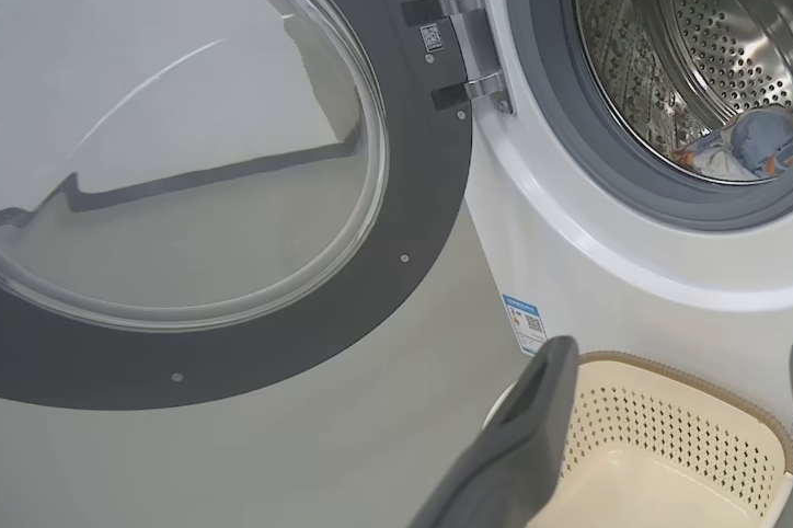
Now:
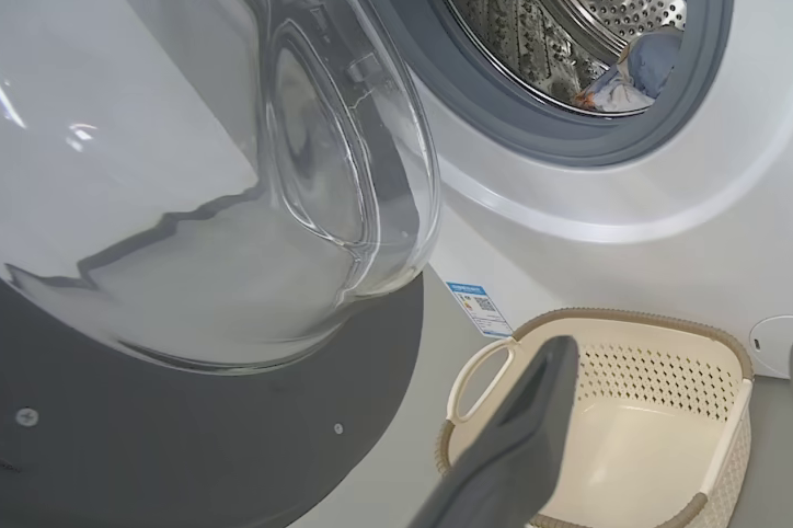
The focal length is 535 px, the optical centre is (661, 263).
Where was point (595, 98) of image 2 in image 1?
[695, 158]
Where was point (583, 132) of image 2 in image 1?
[676, 189]
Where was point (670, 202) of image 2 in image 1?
[751, 278]
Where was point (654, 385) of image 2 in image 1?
[683, 446]
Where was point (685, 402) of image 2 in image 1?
[710, 472]
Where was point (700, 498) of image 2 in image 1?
out of view
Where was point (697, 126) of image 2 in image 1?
out of view
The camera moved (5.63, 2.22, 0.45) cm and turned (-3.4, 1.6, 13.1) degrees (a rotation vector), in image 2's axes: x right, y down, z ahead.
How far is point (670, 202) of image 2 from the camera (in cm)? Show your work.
Same point in image 1: (751, 278)
Lens distortion: small
Without the rotation = (751, 278) rotated by (3.4, -1.6, -13.1) degrees = (733, 227)
Shift in x = 733 - 670 = 63 px
Pixels from centre = 733 - 661 = 72 px
Depth = (focal length · move right - pixels from centre · move ahead) / shift = (535 · 5.63 - 72 · 0.45) / 63 = (3012.05 - 32.4) / 63 = 2979.65 / 63 = 47.3 cm
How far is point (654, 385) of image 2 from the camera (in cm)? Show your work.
Same point in image 1: (683, 446)
Lens distortion: small
Without the rotation = (683, 446) rotated by (3.4, -1.6, -13.1) degrees = (704, 403)
Shift in x = 704 - 654 = 50 px
Pixels from centre = 704 - 661 = 43 px
Depth = (focal length · move right - pixels from centre · move ahead) / shift = (535 · 5.63 - 43 · 0.45) / 50 = (3012.05 - 19.35) / 50 = 2992.7 / 50 = 59.9 cm
